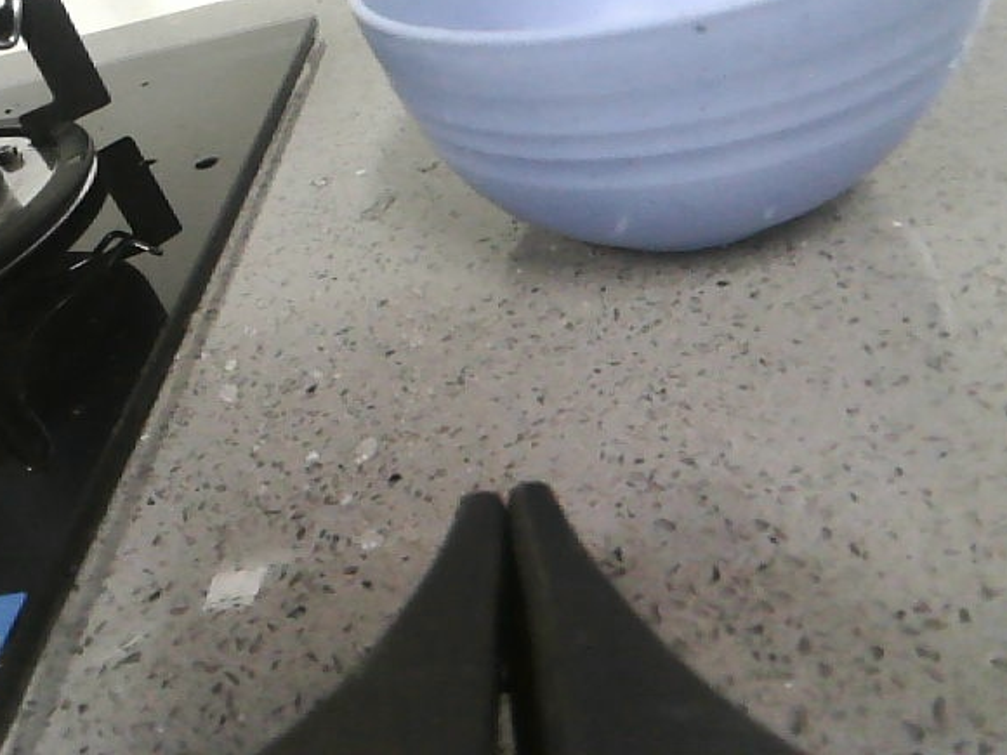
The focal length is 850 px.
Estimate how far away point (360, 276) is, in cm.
24.0
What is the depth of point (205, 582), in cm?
16.5
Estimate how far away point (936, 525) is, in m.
0.142
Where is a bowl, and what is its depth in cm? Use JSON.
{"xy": [677, 78], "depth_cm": 14.7}
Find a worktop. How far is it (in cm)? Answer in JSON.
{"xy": [645, 441], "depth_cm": 17.0}
